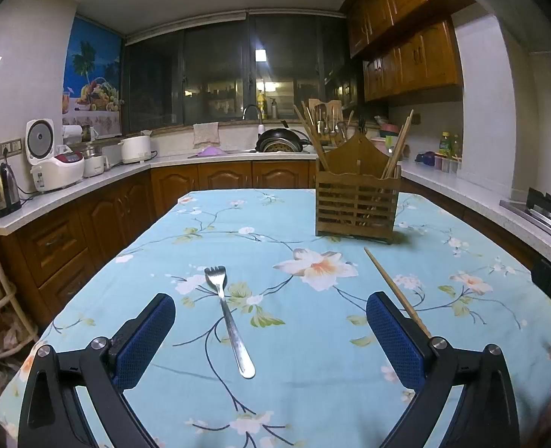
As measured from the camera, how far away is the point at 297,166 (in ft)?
4.640

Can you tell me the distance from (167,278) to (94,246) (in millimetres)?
909

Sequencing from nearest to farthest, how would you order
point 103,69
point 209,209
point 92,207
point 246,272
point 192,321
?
point 192,321
point 246,272
point 209,209
point 92,207
point 103,69

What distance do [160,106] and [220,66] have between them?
0.696 meters

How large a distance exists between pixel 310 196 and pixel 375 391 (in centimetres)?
54.5

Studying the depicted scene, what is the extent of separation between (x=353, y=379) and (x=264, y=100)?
198.2 centimetres

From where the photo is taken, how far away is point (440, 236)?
15.36 inches

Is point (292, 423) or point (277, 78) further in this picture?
point (277, 78)

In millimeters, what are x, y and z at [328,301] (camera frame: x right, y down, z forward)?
(60, 88, 248)

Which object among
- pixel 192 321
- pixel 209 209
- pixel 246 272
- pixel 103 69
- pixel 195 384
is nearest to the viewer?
pixel 195 384

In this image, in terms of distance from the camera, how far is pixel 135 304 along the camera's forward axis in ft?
0.751

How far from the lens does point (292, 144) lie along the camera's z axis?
1458mm

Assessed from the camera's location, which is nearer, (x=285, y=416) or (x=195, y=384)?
(x=285, y=416)

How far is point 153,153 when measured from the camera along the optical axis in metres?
1.797

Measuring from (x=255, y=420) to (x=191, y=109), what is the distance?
7.505ft

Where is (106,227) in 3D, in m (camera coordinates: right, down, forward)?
(-0.856, 0.013, 0.958)

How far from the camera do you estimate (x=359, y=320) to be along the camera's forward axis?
0.217 metres

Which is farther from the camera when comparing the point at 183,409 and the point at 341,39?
the point at 341,39

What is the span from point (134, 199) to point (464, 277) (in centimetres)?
152.2

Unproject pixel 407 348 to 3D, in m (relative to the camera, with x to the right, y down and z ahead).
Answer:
(0.048, 0.044, 0.065)

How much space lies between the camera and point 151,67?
1.707 m

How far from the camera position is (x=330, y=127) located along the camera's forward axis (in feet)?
5.417

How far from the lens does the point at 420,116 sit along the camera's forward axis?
54.94 inches
